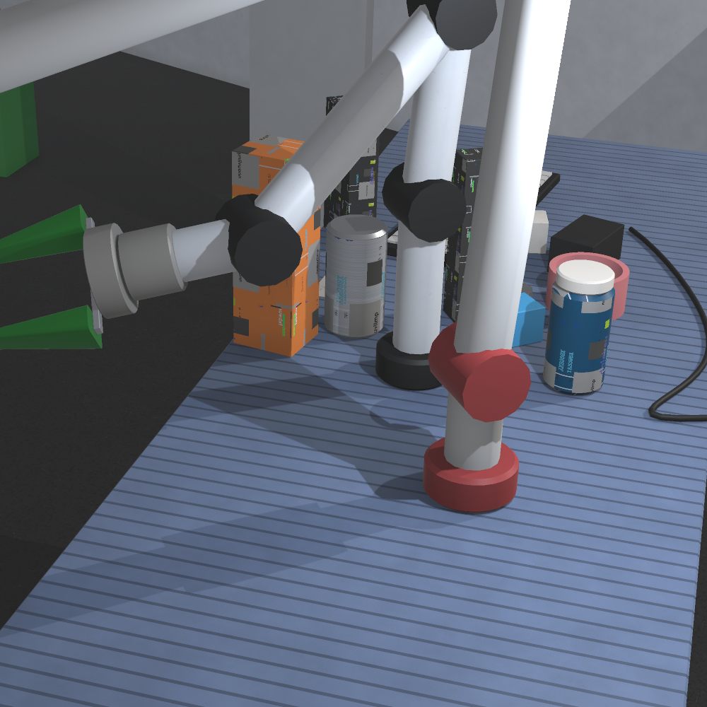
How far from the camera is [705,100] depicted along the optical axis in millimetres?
4233

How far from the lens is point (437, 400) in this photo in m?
1.390

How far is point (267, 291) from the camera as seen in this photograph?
56.73 inches

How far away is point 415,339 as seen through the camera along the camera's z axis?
4.577ft

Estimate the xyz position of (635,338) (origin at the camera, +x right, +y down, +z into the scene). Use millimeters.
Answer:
(312, -17, 1529)

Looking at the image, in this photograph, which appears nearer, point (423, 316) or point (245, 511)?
point (245, 511)

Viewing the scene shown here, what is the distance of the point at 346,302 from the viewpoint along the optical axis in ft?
4.871

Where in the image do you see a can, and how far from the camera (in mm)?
(355, 276), 1469 mm

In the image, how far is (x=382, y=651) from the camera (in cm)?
104.3

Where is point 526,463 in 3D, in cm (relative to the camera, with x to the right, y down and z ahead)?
(16.1, 10.2, 128.8)

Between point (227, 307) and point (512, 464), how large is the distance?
99.81 inches

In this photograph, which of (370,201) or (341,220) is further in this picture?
(370,201)

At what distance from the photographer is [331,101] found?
1.697 meters

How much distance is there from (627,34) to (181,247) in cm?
341.6

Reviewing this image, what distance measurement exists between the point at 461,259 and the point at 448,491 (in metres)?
0.379

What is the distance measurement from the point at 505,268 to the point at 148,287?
1.019 ft

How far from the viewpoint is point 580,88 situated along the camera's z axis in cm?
450.6

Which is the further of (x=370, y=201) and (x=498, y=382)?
(x=370, y=201)
